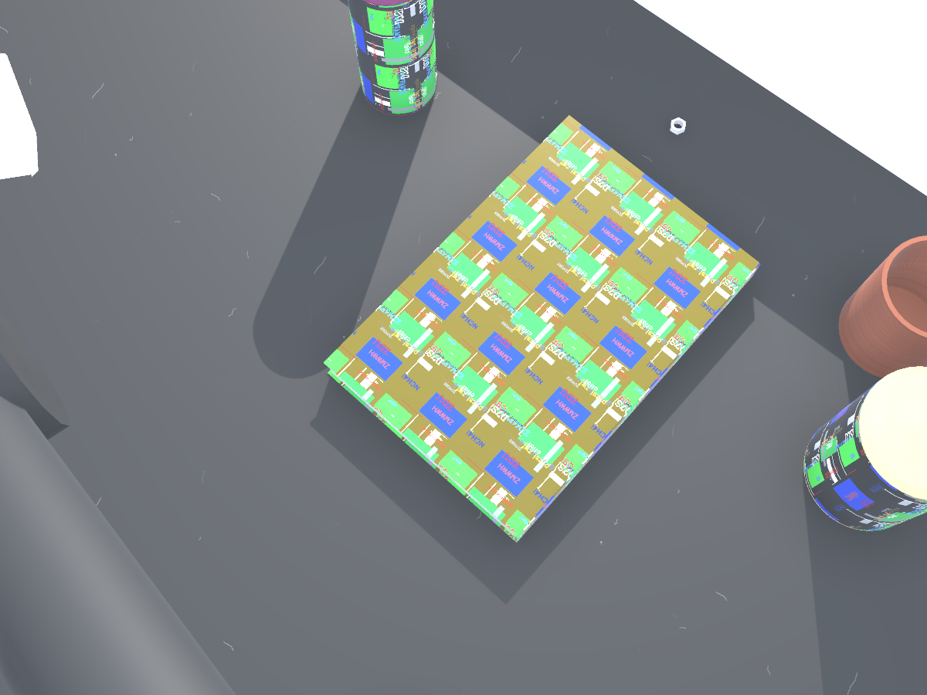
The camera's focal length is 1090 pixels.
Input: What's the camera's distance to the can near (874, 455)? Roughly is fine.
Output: Around 58 cm
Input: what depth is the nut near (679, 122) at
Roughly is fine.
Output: Around 76 cm
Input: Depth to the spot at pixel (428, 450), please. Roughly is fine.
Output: Around 66 cm
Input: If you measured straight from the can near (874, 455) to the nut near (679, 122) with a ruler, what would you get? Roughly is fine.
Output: Around 29 cm
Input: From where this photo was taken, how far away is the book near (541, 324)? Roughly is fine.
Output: Around 69 cm
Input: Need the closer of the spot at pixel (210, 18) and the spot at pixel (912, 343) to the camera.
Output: The spot at pixel (912, 343)
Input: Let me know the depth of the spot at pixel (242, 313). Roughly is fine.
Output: Around 72 cm
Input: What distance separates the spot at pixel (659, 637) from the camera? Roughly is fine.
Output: Around 65 cm
